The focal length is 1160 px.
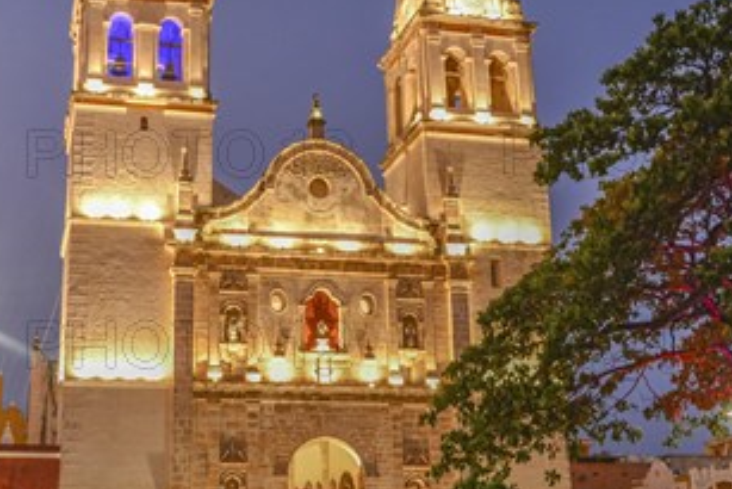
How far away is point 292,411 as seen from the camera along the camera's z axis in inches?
1282

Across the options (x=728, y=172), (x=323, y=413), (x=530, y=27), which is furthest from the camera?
(x=530, y=27)

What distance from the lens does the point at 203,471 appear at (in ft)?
103

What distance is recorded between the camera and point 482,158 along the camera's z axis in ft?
122

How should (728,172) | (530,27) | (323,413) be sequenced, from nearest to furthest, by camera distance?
1. (728,172)
2. (323,413)
3. (530,27)

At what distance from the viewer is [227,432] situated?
104ft

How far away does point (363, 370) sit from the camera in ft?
111

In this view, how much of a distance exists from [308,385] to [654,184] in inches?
766

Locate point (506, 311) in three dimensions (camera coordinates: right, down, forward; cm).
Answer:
(196, 94, 1654)

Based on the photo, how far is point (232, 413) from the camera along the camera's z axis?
31997mm

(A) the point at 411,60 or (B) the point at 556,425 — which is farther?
(A) the point at 411,60

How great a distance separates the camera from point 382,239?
34.9 m

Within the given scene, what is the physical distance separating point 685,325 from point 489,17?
24384 mm

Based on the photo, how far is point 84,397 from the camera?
3099cm

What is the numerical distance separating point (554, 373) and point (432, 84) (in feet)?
75.8

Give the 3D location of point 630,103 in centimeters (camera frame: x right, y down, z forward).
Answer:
(349, -187, 1569)

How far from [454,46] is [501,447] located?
23861 mm

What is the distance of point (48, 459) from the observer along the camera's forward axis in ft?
101

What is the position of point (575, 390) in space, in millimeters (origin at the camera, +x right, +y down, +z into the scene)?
(2763, 1925, 15702)

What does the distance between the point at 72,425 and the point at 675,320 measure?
64.4 ft

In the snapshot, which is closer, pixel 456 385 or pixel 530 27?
pixel 456 385

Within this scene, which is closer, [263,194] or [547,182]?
[547,182]

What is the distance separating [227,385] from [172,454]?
2.42 m
